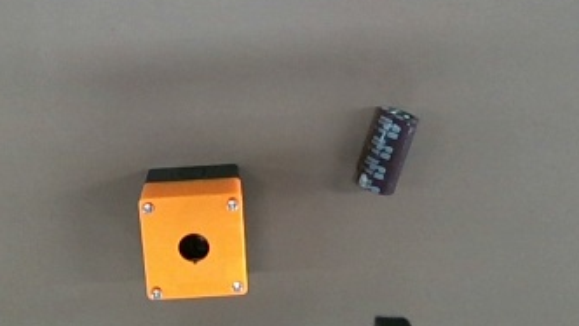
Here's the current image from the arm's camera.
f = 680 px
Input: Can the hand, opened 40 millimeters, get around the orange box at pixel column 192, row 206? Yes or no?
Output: No.
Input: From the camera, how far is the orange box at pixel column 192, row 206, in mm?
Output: About 468 millimeters.
